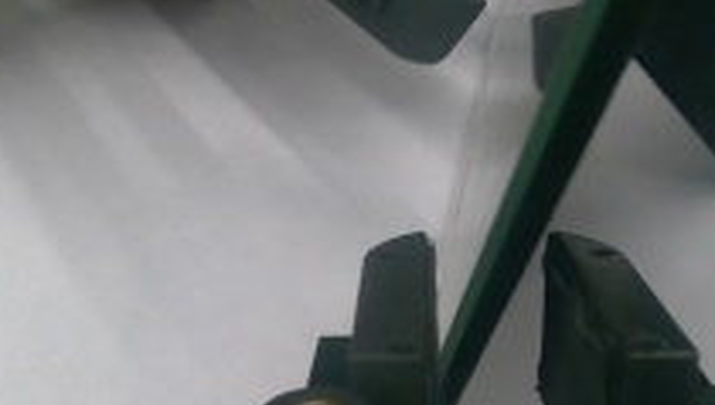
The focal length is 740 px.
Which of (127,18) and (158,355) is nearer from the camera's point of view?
(158,355)

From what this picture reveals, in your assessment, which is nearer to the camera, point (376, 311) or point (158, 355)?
point (376, 311)

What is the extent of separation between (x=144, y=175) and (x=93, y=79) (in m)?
0.053

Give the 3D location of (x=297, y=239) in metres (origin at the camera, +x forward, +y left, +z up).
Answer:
(0.198, 0.015, -0.010)

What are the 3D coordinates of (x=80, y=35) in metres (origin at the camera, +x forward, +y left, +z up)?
(0.272, 0.096, 0.058)

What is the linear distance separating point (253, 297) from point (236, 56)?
0.100 meters

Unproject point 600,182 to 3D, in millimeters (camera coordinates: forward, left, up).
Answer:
(196, -66, 6)

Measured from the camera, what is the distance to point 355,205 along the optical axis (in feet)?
0.666

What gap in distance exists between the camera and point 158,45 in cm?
26.3

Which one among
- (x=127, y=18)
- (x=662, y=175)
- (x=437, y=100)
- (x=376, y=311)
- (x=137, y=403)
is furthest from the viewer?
(x=127, y=18)

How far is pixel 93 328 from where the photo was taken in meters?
0.187

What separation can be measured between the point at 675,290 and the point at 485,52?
102 mm

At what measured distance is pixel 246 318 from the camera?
18.3cm

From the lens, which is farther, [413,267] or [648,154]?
[648,154]

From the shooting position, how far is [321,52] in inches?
9.85

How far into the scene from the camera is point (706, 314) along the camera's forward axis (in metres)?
0.165

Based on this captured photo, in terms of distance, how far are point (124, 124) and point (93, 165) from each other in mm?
18

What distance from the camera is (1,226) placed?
0.214 meters

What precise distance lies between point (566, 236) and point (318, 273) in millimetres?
97

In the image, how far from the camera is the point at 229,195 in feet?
0.694

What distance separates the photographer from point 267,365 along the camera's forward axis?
173 millimetres

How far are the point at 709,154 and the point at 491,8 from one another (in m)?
0.093

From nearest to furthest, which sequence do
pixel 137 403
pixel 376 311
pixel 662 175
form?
pixel 376 311 < pixel 137 403 < pixel 662 175
